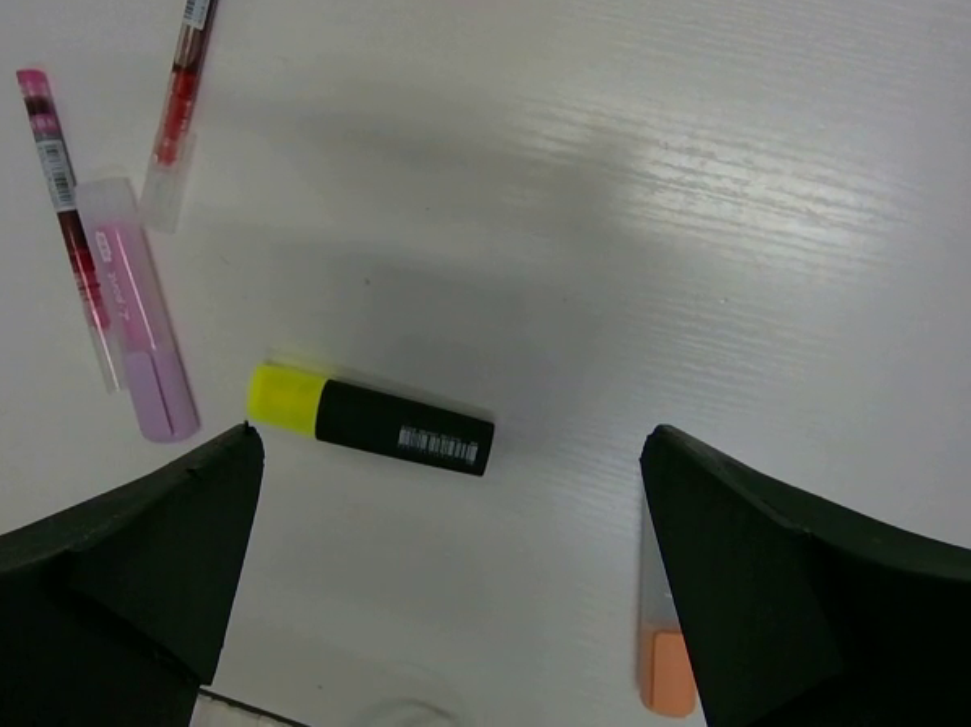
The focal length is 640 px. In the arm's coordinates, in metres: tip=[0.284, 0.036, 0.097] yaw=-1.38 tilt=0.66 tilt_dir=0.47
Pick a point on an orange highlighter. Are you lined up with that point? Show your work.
Orange highlighter: pixel (666, 674)
Going straight down, the gripper lands at: (513, 336)
Error right in the image ≈ 0.068 m
Error up in the image ≈ -0.140 m
Image right, in the arm's axes = (cos(yaw), sin(yaw)) = (cos(-1.38), sin(-1.38)) = (0.190, -0.982)
Image up, in the arm's axes = (-sin(yaw), cos(yaw)) = (0.982, 0.190)
Move = error right × image right + error up × image up = 0.068 × (0.190, -0.982) + (-0.140) × (0.982, 0.190) = (-0.125, -0.093) m
Target = tip + move = (0.284, 0.036) + (-0.125, -0.093) = (0.159, -0.057) m
Length of the move = √((-0.125)² + (-0.093)²) = 0.156 m
Lined up (within 0.02 m)? 0.156 ≥ 0.02, so no
